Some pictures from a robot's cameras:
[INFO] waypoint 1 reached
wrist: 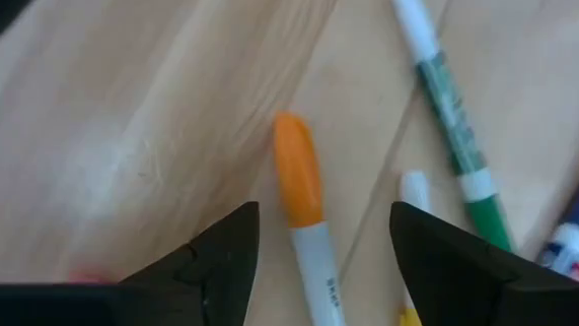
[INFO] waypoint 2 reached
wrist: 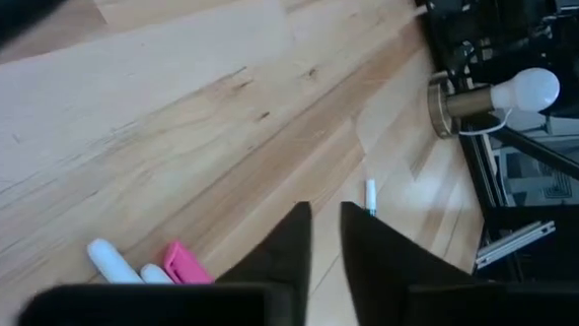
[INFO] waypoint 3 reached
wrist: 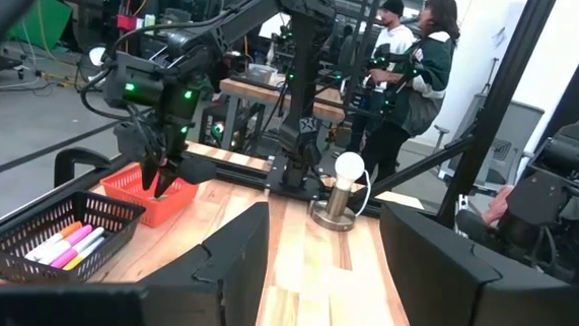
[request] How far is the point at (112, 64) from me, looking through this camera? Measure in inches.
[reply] 18.0 inches
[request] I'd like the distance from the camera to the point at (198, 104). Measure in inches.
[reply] 21.2 inches
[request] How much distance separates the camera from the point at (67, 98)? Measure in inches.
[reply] 143.3 inches
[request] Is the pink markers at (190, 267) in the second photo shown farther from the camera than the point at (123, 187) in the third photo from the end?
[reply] yes
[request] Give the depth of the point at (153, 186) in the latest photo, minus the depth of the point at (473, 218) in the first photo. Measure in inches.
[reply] 19.1 inches
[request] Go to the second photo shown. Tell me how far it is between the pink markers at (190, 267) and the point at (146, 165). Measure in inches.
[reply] 2.4 inches
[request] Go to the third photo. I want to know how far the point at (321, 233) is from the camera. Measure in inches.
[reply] 25.3 inches
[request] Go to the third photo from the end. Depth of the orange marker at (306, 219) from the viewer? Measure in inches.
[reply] 4.4 inches
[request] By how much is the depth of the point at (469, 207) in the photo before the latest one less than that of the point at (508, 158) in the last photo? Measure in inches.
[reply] 69.5 inches
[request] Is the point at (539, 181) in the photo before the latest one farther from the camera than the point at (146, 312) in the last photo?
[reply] yes
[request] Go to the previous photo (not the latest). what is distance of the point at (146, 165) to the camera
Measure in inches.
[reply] 7.1 inches
